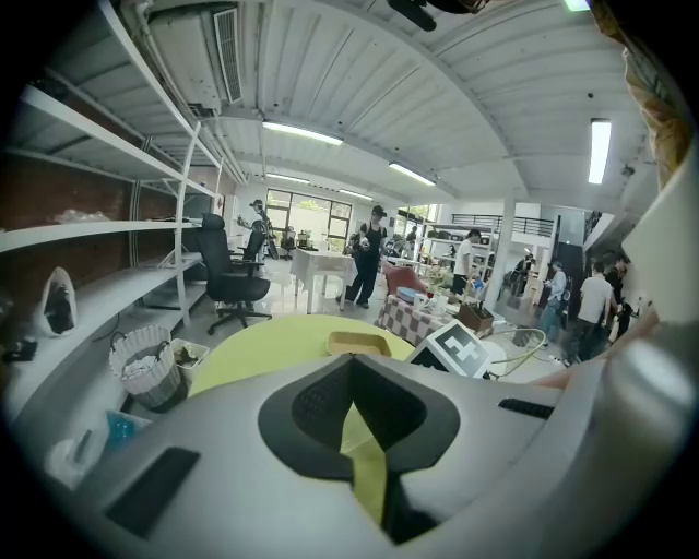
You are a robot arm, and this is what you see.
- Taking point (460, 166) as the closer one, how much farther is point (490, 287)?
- 1.9 feet.
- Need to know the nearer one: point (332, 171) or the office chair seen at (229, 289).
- The office chair seen at (229, 289).
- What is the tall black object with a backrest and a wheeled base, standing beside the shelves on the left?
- It is an office chair.
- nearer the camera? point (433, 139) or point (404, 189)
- Point (433, 139).
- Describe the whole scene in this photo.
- This is a wide-angle view of a bright indoor workspace with a white ribbed ceiling and long strip lights. Shelves line the left side, tables with various items stand in the middle, and several people are standing around the room. Part of a gripper fills the foreground.
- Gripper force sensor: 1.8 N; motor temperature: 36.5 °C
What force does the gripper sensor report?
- The gripper force sensor reports 1.8 N.
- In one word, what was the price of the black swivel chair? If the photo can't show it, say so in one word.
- Unknown
